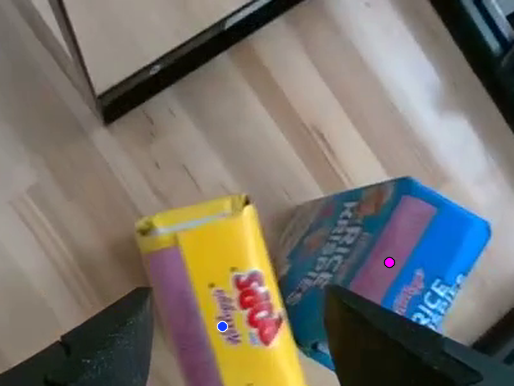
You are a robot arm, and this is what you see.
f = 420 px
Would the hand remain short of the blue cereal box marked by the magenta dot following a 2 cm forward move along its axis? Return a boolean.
true

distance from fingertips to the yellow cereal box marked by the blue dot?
approx. 3.7 cm

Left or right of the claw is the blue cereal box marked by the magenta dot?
right

